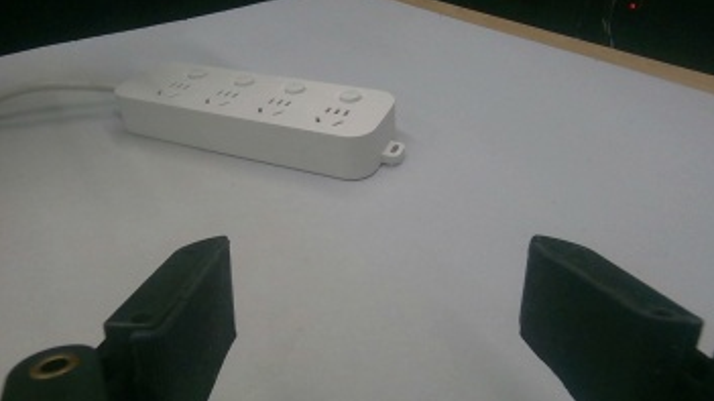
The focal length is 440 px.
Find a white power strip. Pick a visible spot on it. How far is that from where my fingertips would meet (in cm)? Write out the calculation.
Where the fingertips would meet: at (365, 261), depth ≈ 11.2 cm
White power strip: at (312, 127), depth ≈ 26.7 cm
Ahead = object depth - fingertip depth = 26.7 - 11.2 = 15.5 cm
Right of the fingertips ≈ -2.0 cm
Down from the fingertips ≈ -7.2 cm
Total distance = √(ahead² + right² + down²) = √(15.5² + (-2.0)² + (-7.2)²) = 17.2 cm
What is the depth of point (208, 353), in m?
0.083
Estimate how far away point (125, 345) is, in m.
0.066
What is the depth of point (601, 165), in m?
0.282
